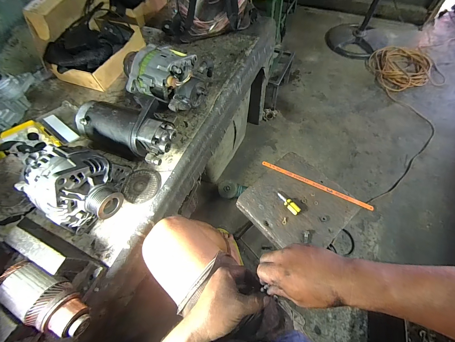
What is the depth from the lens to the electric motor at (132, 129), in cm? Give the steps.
Opposite edges: (79, 107), (172, 143)
True size across the line of sight: about 26.0 cm
Apparent size = sqrt((172 - 79)^2 + (143 - 107)^2) = 100 px
Focal length: about 210 px
Distance = focal length * true size / apparent size = 210 * 26.0 / 100 = 54.6 cm
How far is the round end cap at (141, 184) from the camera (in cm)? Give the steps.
Opposite edges: (122, 186), (161, 186)
True size across the line of sight: about 9.6 cm
Apparent size = 161 - 122 = 39 px
Distance = focal length * true size / apparent size = 210 * 9.6 / 39 = 51.7 cm
